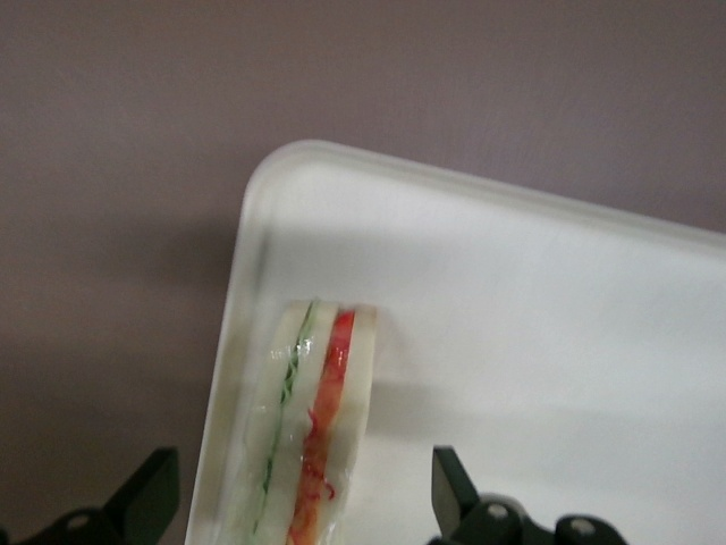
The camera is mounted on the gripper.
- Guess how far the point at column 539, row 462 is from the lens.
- 23.0 centimeters
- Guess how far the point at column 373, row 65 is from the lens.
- 20.7 centimeters
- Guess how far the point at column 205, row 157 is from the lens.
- 21.9 centimeters
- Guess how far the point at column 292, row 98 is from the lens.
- 21.2 centimeters
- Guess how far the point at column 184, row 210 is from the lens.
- 22.4 centimeters
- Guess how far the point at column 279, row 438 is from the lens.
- 18.0 centimeters
